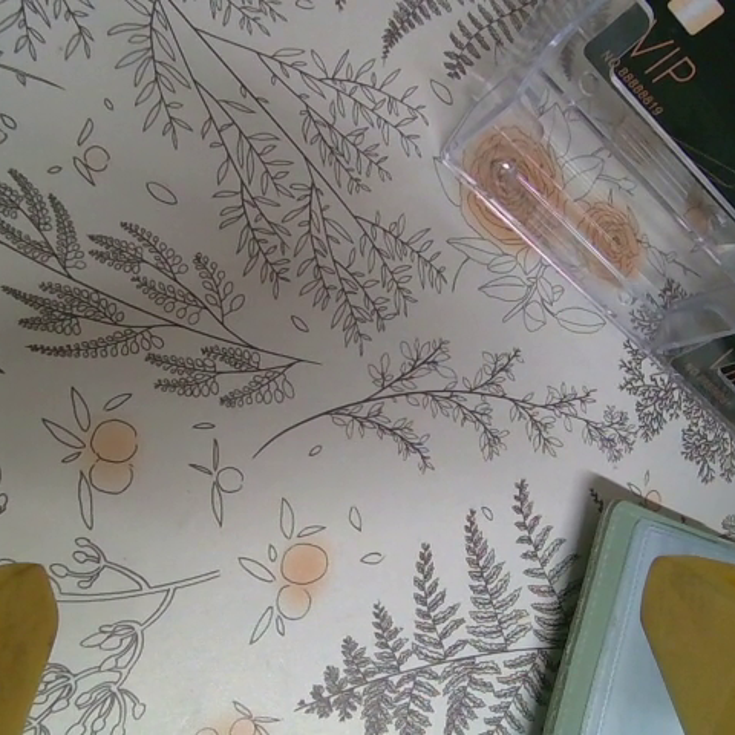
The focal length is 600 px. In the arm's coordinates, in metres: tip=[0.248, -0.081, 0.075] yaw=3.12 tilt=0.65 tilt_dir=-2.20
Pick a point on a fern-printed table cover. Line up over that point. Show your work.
Fern-printed table cover: pixel (195, 348)
Spot straight below the gripper: (248, 520)
Offset right in the picture: about -0.014 m
Offset up in the picture: about 0.045 m
Picture right, in the arm's axes = (cos(yaw), sin(yaw)) = (cos(3.12), sin(3.12)) = (-1.000, 0.022)
Picture up, in the arm's axes = (-sin(yaw), cos(yaw)) = (-0.022, -1.000)
Move = offset right * picture right + offset up * picture up = -0.014 * (-1.000, 0.022) + 0.045 * (-0.022, -1.000) = (0.013, -0.045) m
Target = tip + move = (0.248, -0.081) + (0.013, -0.045) = (0.261, -0.126) m
Distance to move = sqrt(0.013^2 + (-0.045)^2) = 0.047 m
Lined up already (within 0.02 m)? 0.047 >= 0.02, so no
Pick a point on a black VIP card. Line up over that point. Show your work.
Black VIP card: pixel (725, 72)
Spot straight below the gripper: (248, 520)
Offset right in the picture: about 0.125 m
Offset up in the picture: about 0.121 m
Picture right, in the arm's axes = (cos(yaw), sin(yaw)) = (cos(3.12), sin(3.12)) = (-1.000, 0.022)
Picture up, in the arm's axes = (-sin(yaw), cos(yaw)) = (-0.022, -1.000)
Move = offset right * picture right + offset up * picture up = 0.125 * (-1.000, 0.022) + 0.121 * (-0.022, -1.000) = (-0.128, -0.118) m
Target = tip + move = (0.248, -0.081) + (-0.128, -0.118) = (0.120, -0.199) m
Distance to move = sqrt((-0.128)^2 + (-0.118)^2) = 0.174 m
Lined up already (within 0.02 m)? 0.174 >= 0.02, so no
